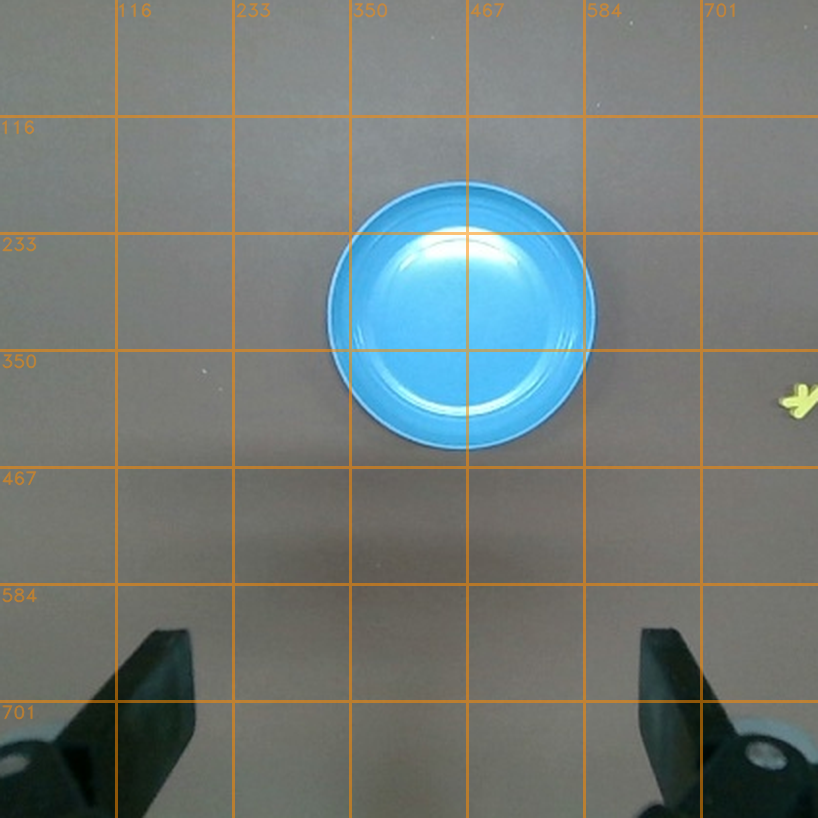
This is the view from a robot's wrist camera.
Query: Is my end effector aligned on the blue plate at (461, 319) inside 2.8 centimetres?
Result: no
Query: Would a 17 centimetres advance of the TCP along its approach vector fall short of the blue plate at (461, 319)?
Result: yes
